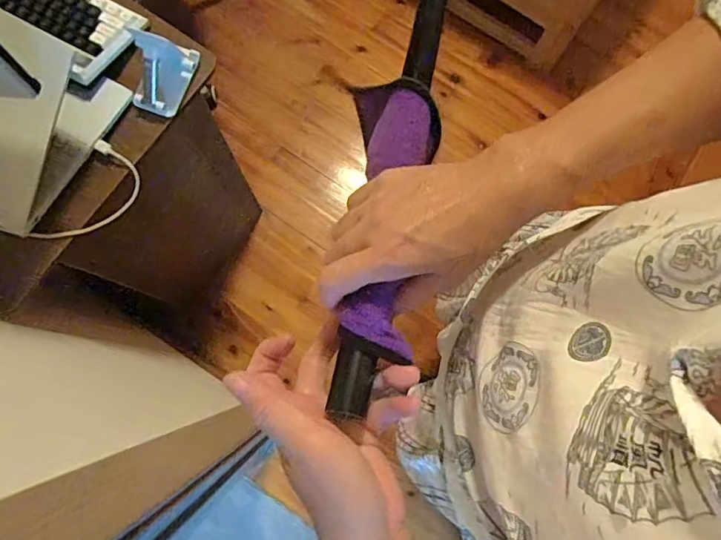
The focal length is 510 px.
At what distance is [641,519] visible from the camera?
0.207 meters

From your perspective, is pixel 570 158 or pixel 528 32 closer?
pixel 570 158

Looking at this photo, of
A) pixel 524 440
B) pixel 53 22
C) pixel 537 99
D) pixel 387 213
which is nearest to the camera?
pixel 524 440

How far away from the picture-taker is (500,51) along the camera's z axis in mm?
1569

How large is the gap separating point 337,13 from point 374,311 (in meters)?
1.448

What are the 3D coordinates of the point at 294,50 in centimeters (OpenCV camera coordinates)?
(-19.4, -64.3, 149.1)

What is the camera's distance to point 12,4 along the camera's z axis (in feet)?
2.229

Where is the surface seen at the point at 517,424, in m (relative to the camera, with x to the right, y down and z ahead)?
(0.094, 0.092, 0.304)

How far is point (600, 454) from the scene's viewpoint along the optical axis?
0.240m

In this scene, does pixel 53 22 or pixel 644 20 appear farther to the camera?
pixel 644 20

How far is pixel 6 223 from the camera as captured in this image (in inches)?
27.11

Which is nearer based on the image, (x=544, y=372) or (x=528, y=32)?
(x=544, y=372)

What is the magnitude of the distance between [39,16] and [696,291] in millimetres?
828

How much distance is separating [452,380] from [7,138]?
2.123 ft

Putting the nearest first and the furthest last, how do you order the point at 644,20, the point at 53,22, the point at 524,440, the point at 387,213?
the point at 524,440 < the point at 387,213 < the point at 53,22 < the point at 644,20

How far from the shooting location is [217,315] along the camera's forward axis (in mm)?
1334

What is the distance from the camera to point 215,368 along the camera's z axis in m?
1.291

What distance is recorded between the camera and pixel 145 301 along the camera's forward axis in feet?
4.077

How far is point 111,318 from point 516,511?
3.683ft

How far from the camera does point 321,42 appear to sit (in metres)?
1.523

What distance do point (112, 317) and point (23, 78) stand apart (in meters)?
0.762

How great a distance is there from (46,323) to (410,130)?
102.0cm

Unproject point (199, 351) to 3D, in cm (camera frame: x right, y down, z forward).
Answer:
(-41.2, 20.9, 130.1)
